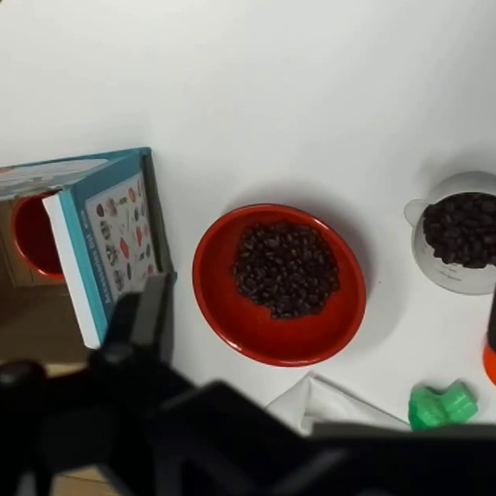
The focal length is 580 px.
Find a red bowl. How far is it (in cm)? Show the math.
Location: (302, 340)
Endpoints: (198, 245), (359, 325)
Size in pixels = √((359 − 198)² + (325 − 245)²) = 180 px
Actual size ≈ 16.5 cm
Distance = focal length × actual size / size in pixels = 580 × 16.5 / 180 = 53.2 cm
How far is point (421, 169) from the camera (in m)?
0.509
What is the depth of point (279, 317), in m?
0.598
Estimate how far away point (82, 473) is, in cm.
57.8
